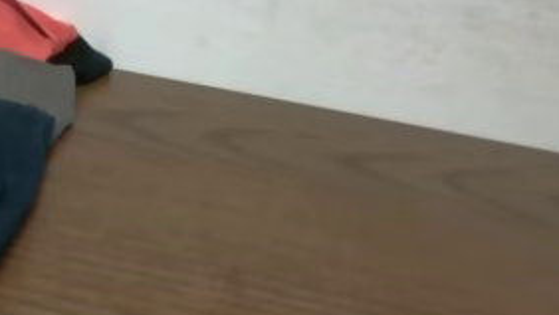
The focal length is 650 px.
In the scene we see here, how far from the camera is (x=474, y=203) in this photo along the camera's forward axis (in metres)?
0.552

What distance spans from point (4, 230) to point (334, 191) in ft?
0.854

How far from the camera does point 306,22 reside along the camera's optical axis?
60.2cm

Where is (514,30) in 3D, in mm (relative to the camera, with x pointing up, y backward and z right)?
(117, -635, 215)

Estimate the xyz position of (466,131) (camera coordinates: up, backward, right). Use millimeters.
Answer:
(25, -683, 186)

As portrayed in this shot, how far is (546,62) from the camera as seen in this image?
656 millimetres

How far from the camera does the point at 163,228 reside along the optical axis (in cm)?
40.5

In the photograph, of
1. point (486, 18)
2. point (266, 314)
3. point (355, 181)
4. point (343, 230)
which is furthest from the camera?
point (486, 18)

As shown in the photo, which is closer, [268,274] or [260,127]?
[268,274]

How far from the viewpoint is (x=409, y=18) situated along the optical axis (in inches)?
24.18

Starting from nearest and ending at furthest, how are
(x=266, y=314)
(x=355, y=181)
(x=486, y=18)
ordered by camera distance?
(x=266, y=314)
(x=355, y=181)
(x=486, y=18)

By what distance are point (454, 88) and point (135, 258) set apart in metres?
0.401

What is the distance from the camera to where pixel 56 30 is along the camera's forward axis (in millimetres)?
541

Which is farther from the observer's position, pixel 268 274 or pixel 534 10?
pixel 534 10

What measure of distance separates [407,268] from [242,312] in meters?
0.135

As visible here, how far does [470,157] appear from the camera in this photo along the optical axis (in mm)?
632

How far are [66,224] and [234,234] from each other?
0.109 meters

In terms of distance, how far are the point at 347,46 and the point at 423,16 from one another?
0.235ft

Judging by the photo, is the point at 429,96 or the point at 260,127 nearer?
the point at 260,127

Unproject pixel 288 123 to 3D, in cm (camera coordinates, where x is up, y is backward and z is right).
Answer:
(3.0, -59.3, 0.6)

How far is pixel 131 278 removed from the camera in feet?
1.173

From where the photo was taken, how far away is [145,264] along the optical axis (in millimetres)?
371

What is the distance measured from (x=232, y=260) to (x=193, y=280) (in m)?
0.035
